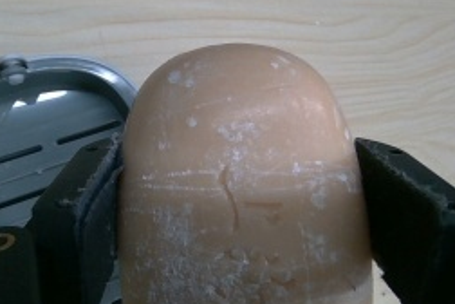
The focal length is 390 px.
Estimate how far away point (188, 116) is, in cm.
8.2
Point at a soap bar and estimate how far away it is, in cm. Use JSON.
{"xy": [244, 254], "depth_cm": 7.4}
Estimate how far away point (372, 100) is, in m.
0.307
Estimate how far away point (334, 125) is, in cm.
8.6
